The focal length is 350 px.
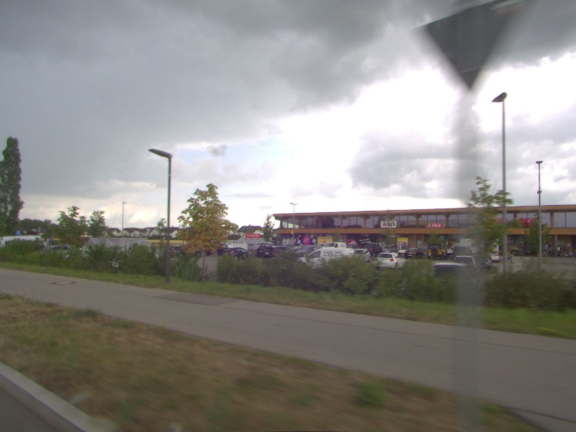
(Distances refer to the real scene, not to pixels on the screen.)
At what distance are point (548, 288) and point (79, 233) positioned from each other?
28881 millimetres

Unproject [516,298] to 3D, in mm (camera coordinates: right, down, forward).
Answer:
(5332, 1849, 7975)

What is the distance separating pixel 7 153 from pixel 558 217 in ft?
301

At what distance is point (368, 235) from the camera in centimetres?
6984

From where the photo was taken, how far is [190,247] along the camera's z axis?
60.4ft

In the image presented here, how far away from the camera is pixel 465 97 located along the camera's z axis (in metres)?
1.88

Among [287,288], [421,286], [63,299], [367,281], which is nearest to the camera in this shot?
[63,299]

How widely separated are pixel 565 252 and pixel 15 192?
8825 cm

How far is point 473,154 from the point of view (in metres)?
1.84

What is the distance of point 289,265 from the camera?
1229 centimetres

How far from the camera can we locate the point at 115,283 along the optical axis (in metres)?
11.9

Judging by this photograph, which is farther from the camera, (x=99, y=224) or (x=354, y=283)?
(x=99, y=224)

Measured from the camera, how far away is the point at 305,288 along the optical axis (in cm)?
1383

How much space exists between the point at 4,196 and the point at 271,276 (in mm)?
64299

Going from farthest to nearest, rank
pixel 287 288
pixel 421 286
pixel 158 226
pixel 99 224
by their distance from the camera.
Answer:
1. pixel 158 226
2. pixel 99 224
3. pixel 287 288
4. pixel 421 286

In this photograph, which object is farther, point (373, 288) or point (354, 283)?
point (373, 288)

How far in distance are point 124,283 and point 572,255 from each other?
199 ft

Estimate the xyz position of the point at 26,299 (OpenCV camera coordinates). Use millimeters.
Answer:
(-5833, 1792, 8139)

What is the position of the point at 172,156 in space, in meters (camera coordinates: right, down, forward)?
(-3.64, -1.82, 11.39)

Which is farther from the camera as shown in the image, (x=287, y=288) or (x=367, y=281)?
(x=287, y=288)

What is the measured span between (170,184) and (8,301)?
492cm

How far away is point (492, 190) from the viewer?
11.4 meters

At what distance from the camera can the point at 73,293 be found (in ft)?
31.2
